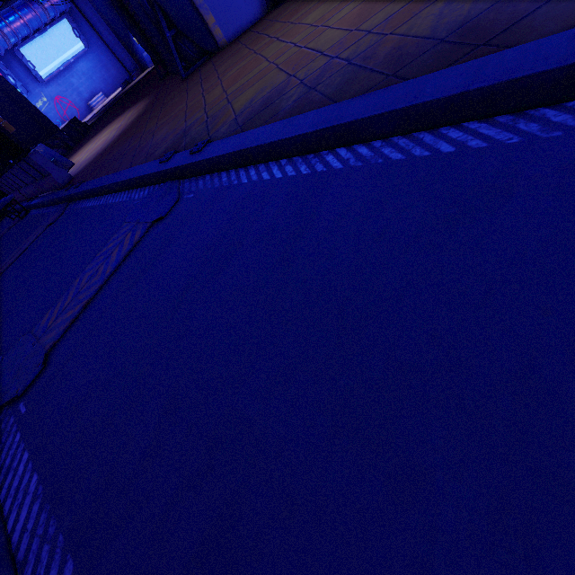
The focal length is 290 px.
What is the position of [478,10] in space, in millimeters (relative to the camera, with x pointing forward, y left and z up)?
(2270, -1507, 2188)

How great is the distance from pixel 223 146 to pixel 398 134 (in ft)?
6.69

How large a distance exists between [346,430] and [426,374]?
37 cm

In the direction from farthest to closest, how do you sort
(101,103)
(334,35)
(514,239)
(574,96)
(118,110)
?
1. (101,103)
2. (118,110)
3. (334,35)
4. (574,96)
5. (514,239)

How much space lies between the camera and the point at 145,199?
13.1 feet

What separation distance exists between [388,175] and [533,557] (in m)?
1.79

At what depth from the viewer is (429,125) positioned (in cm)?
189

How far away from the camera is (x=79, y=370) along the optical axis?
2.32 m

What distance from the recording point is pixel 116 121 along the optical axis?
1190cm

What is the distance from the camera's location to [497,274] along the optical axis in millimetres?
1167

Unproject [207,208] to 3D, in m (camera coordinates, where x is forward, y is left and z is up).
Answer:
(2.89, 0.80, 0.79)

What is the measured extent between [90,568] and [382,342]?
65.4 inches

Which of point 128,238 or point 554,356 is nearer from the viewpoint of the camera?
point 554,356

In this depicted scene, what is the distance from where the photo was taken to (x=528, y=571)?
0.72m

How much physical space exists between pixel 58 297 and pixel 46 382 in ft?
4.77

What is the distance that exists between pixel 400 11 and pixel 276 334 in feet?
12.5

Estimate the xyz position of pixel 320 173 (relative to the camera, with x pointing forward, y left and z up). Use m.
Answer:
(2.24, -0.26, 0.89)

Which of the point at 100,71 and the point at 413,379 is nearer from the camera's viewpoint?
the point at 413,379

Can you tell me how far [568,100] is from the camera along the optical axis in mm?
1484

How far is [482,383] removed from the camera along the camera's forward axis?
99 cm

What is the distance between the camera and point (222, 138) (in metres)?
3.60

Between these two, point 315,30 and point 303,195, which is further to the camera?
point 315,30

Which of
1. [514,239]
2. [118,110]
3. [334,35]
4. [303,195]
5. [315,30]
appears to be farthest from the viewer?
[118,110]
